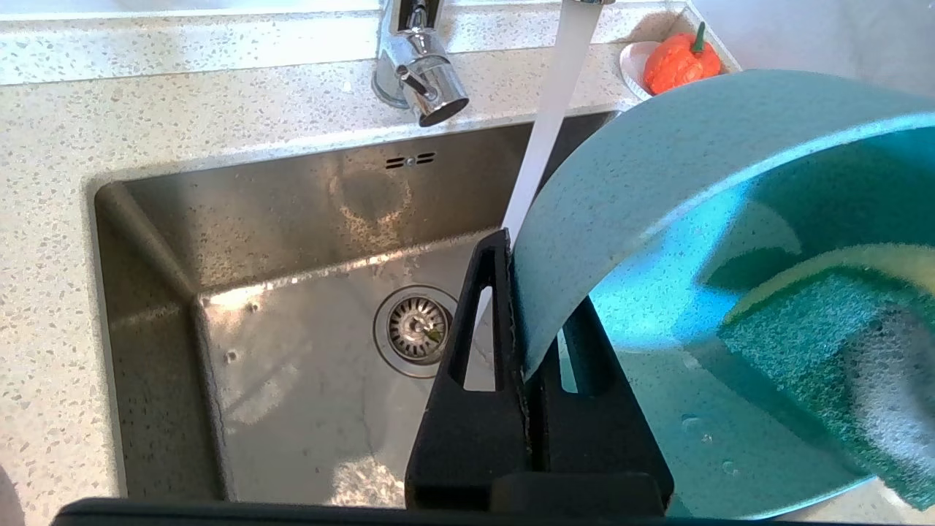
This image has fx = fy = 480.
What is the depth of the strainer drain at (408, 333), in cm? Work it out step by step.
True size: about 10.4 cm
Edges: (399, 370), (422, 285)
Apparent size = sqrt((422 - 399)^2 + (370 - 285)^2) = 88 px
Depth = focal length * true size / apparent size = 480 * 10.4 / 88 = 56.7 cm
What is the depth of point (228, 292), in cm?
50.9
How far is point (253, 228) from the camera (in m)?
0.44
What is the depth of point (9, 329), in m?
0.28
